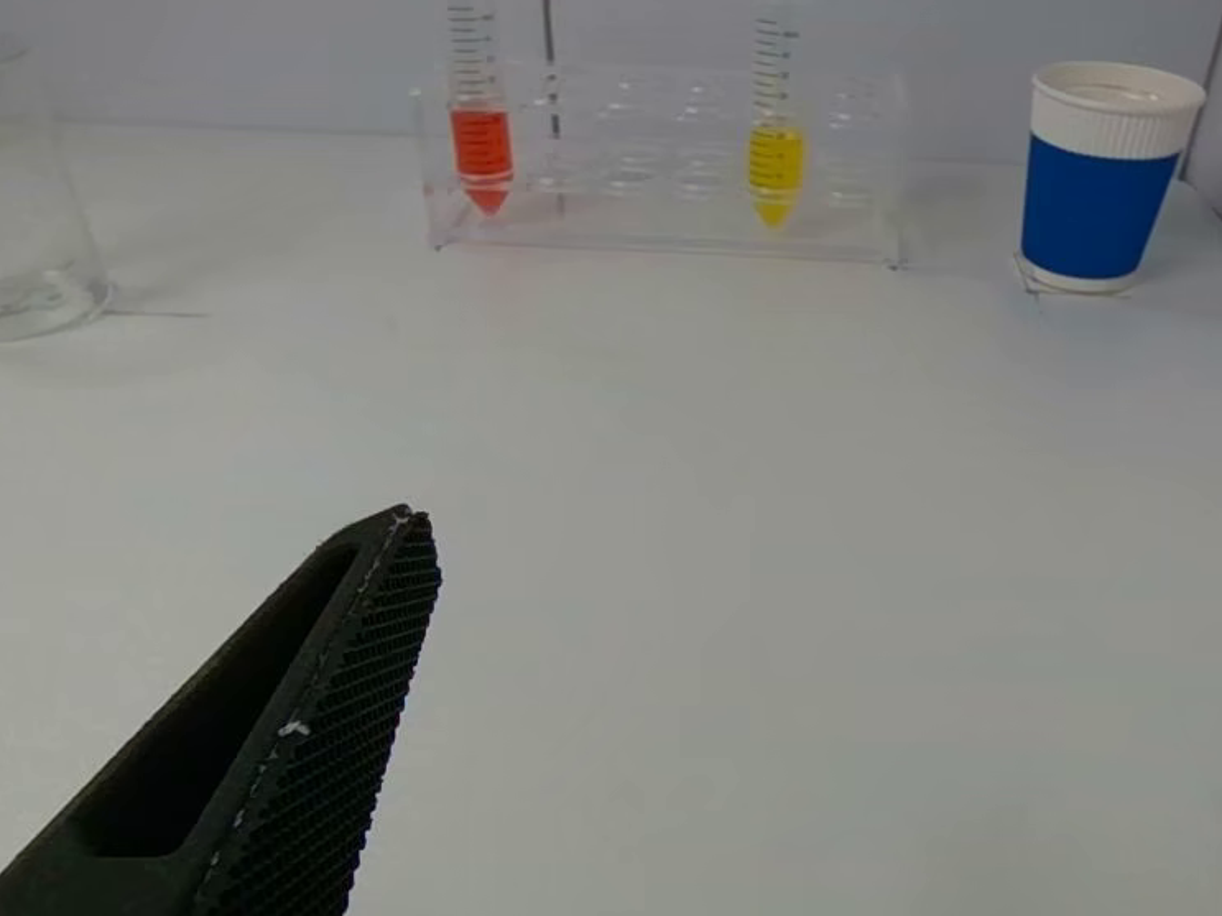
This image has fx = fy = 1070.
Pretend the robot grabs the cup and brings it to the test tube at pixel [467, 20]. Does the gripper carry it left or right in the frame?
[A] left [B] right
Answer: A
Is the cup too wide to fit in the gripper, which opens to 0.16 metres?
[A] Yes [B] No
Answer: B
